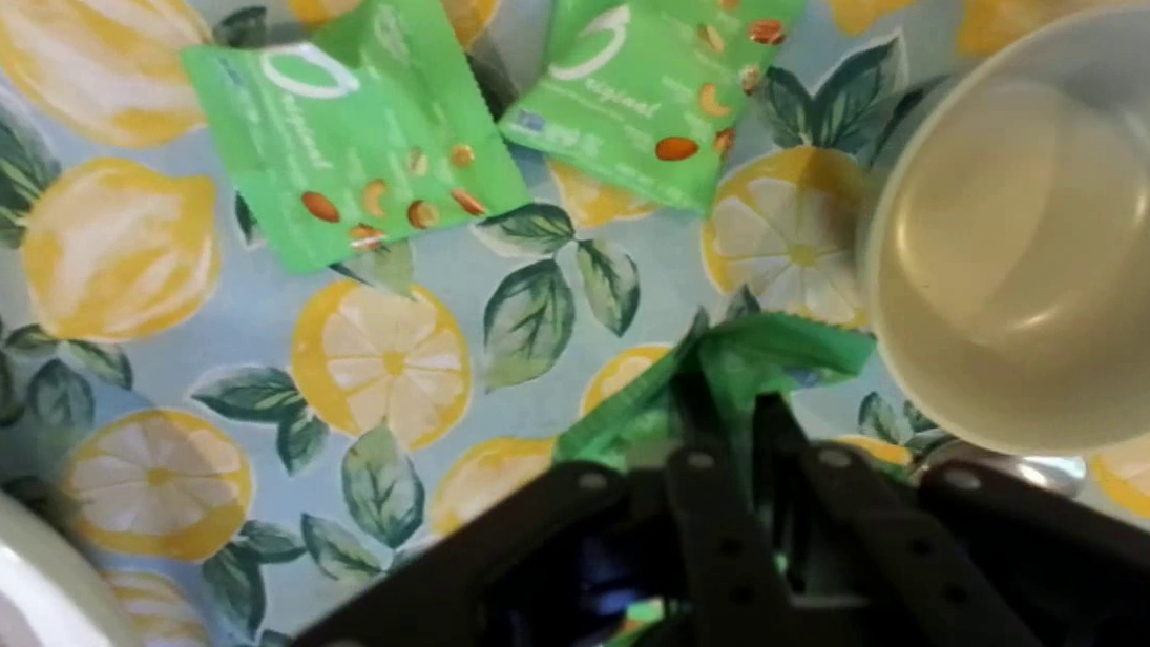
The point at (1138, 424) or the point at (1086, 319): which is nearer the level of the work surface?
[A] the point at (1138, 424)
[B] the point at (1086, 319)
B
